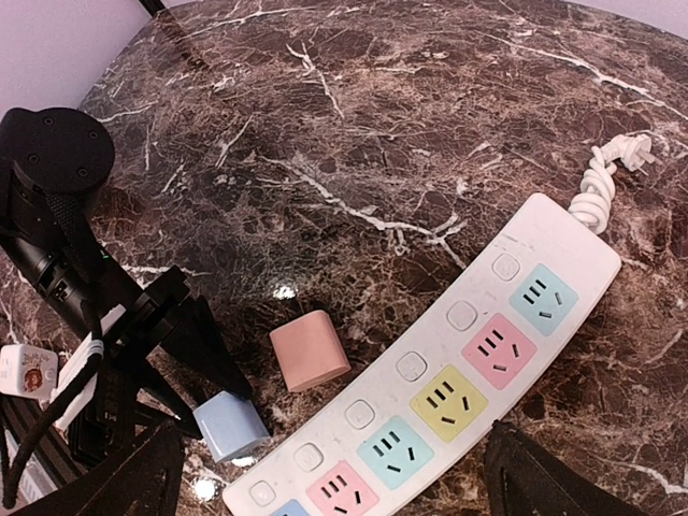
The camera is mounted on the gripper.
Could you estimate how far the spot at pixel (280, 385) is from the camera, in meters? It's about 0.254 meters away.
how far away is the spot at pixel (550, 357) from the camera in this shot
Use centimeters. It's 18.2 centimeters away.
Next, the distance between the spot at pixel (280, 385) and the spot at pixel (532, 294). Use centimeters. About 18.2 centimeters apart.
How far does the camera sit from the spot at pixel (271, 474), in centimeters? Maybe 20.3 centimeters.
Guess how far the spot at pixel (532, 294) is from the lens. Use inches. The depth is 7.8 inches.
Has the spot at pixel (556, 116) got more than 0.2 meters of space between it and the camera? Yep
